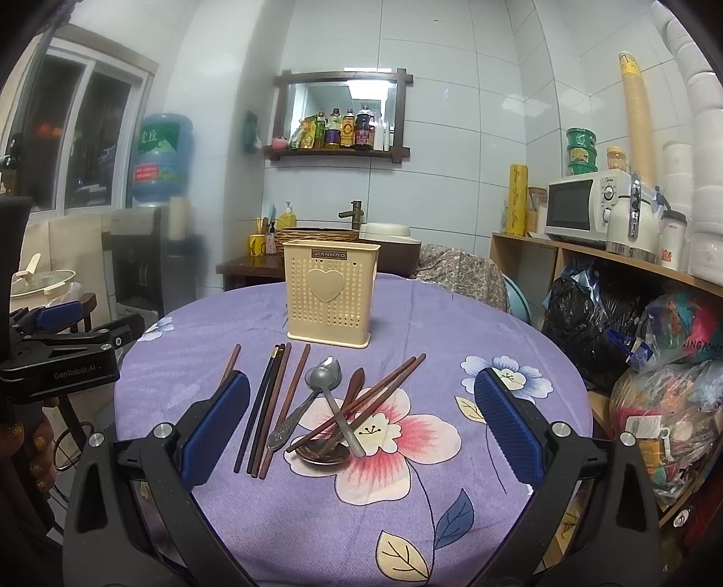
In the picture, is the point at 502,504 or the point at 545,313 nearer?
the point at 502,504

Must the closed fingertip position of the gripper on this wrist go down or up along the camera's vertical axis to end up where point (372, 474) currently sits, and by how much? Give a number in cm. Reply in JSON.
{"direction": "down", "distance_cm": 11.5}

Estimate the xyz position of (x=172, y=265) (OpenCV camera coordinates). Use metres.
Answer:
(-0.756, -0.104, 0.921)

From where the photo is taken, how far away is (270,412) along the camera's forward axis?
26.0 centimetres

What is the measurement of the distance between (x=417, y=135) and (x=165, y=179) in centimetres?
123.4

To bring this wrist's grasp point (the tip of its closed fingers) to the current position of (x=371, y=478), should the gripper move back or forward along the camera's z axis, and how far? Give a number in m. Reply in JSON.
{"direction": "forward", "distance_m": 0.061}

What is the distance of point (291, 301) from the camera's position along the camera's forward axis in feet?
1.392

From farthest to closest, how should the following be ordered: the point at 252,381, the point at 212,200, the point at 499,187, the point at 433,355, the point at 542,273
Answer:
1. the point at 499,187
2. the point at 542,273
3. the point at 212,200
4. the point at 433,355
5. the point at 252,381

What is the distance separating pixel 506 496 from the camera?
15.8cm

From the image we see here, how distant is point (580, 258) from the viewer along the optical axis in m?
0.712

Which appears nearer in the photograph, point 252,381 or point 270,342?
point 252,381

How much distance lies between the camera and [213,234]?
1.078 m

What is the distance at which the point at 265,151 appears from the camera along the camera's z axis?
1321 millimetres

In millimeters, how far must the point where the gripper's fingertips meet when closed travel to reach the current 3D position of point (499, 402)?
65

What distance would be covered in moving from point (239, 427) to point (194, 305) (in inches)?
16.17

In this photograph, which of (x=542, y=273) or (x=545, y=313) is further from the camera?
(x=542, y=273)

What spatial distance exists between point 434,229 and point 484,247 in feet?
0.992

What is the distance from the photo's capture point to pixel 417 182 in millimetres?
1356

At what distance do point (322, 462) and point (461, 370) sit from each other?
9.56 inches

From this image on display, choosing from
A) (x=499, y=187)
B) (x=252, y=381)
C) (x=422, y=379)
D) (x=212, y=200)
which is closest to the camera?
(x=252, y=381)

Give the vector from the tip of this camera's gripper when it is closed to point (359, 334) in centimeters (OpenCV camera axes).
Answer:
(-0.6, 2.9, 29.3)

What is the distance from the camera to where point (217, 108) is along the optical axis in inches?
36.49

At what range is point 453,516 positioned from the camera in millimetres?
148

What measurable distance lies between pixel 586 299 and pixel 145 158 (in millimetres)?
1606

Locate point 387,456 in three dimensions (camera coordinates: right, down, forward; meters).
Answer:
(0.023, 0.148, 0.217)

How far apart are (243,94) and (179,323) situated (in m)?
1.128

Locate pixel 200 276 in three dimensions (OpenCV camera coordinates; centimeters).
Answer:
(-74.1, -7.0, 112.8)
